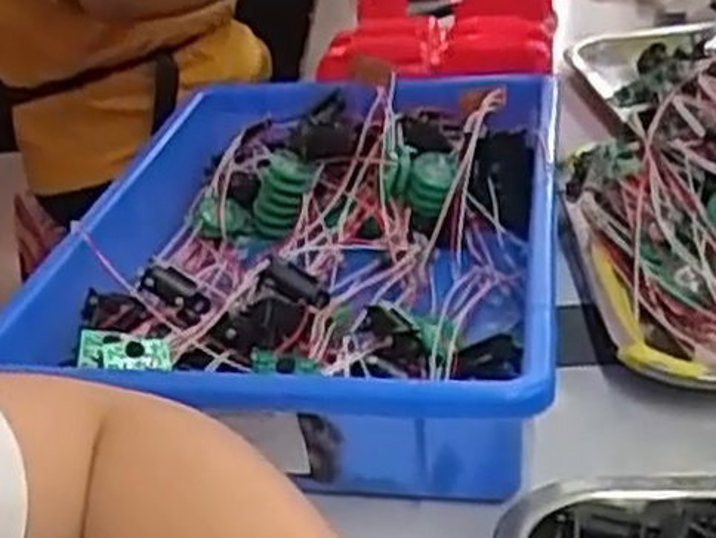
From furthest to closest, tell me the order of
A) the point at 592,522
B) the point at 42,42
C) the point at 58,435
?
the point at 42,42, the point at 592,522, the point at 58,435

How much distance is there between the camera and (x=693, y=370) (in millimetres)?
488

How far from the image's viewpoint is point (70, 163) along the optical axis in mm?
1201

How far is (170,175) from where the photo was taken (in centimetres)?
71.6

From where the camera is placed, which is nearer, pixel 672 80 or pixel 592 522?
pixel 592 522

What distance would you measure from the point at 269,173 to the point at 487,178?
13.0 centimetres

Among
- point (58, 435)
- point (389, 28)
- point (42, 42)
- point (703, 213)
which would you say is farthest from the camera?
point (42, 42)

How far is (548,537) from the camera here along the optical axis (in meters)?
0.416

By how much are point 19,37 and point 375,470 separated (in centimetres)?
86.8

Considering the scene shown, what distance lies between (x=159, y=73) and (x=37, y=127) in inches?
5.69

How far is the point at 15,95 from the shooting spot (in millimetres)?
1223

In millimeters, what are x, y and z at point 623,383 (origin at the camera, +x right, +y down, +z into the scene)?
(121, 52, 520)

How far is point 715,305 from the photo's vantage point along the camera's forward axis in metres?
0.527

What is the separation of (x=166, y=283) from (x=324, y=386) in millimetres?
132

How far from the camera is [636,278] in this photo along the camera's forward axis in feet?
1.849

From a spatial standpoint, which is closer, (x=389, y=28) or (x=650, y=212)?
(x=650, y=212)

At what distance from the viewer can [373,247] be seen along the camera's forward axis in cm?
58.2

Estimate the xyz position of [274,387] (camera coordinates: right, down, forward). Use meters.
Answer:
(-0.032, 0.046, 0.428)

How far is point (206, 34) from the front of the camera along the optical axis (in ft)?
3.980

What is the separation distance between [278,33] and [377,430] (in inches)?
37.41

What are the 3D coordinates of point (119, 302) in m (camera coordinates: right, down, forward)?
(-0.115, 0.016, 0.532)

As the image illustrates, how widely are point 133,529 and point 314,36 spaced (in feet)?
3.205

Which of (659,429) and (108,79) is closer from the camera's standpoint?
(659,429)
